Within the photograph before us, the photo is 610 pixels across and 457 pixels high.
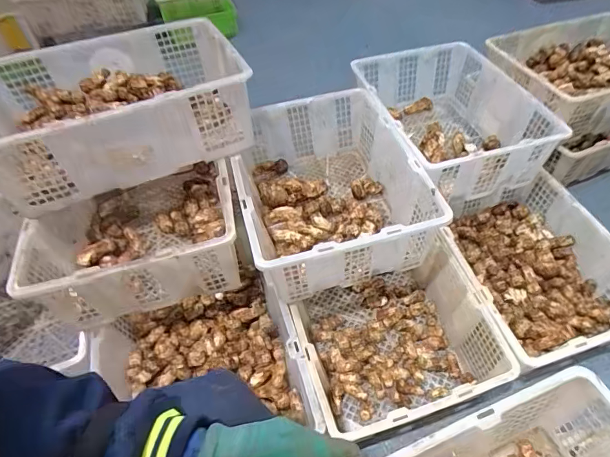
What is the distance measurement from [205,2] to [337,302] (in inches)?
58.35

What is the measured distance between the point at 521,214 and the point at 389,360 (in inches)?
20.36

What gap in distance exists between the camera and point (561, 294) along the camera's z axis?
2.702ft

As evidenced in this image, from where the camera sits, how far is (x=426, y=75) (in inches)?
42.83

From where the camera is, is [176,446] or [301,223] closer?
[176,446]

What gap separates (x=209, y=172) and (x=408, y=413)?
67.5 cm

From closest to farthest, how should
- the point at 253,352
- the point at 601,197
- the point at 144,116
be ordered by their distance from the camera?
the point at 144,116
the point at 253,352
the point at 601,197

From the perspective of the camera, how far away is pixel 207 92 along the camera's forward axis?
0.693 m

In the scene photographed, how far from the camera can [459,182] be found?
2.734 ft

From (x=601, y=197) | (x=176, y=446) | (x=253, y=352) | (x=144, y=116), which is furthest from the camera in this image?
(x=601, y=197)

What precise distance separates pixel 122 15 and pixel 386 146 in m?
1.244

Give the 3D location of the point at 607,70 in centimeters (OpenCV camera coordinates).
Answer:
(79.8, -41.7, 98.3)

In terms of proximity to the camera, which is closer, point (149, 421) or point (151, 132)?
point (149, 421)

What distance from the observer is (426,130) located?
102.3 cm

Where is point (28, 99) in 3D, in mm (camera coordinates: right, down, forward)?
(-549, -260, 850)

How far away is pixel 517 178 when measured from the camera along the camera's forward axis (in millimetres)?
871

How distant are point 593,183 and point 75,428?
1308 millimetres

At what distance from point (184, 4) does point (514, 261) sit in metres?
1.712

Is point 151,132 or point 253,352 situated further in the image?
point 253,352

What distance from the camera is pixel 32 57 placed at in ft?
2.714

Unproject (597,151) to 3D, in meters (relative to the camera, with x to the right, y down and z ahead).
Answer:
(0.765, -0.202, 0.976)

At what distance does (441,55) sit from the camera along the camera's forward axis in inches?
41.25

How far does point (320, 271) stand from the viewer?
72.2 cm
